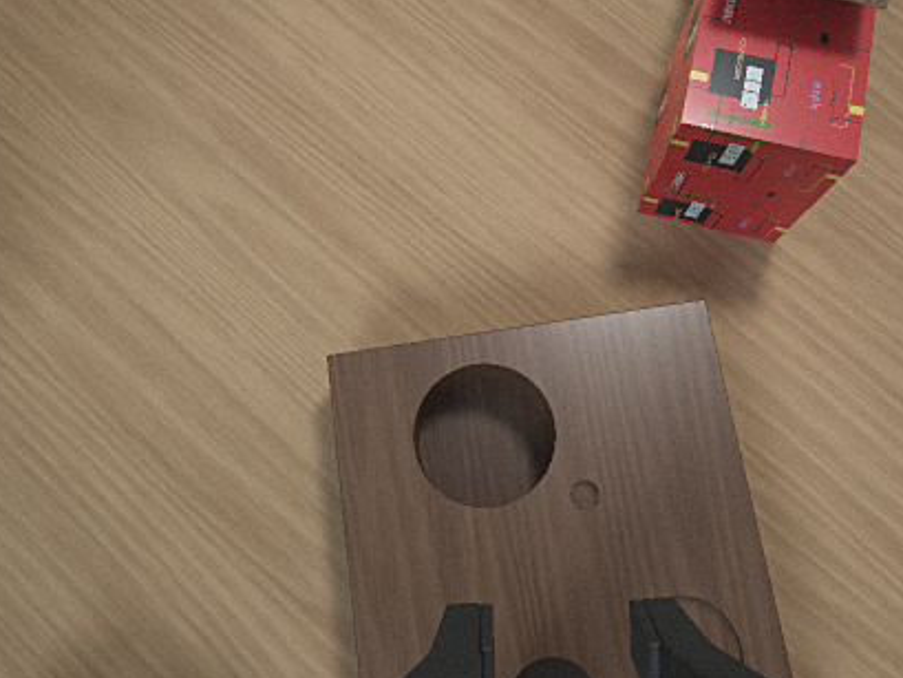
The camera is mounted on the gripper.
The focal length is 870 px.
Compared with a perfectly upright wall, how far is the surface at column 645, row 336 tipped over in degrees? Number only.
90
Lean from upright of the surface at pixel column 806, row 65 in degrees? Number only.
90
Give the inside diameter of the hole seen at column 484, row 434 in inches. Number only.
1.9
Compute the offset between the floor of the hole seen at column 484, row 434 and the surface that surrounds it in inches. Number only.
1.3
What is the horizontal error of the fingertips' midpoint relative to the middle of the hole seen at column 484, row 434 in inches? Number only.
2.0
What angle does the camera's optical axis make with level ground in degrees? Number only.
78
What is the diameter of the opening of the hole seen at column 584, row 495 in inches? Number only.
0.4
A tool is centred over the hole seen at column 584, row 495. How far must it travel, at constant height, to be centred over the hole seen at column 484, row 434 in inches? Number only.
1.5
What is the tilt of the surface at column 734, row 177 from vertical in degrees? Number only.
0
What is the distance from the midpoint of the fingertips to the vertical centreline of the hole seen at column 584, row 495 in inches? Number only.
1.4
